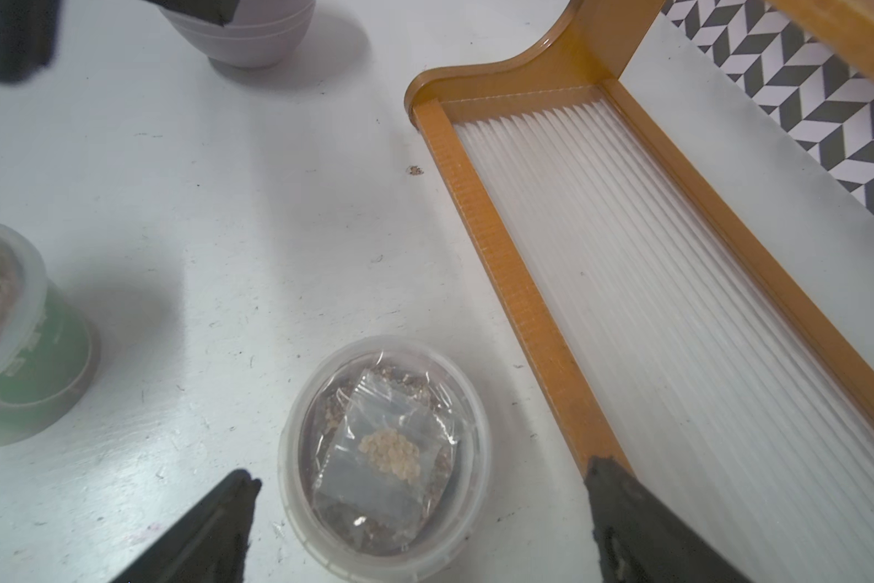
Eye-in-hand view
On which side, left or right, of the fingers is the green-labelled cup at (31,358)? left
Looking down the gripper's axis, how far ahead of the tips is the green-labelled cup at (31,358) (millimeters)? 47
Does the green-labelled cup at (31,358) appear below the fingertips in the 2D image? no
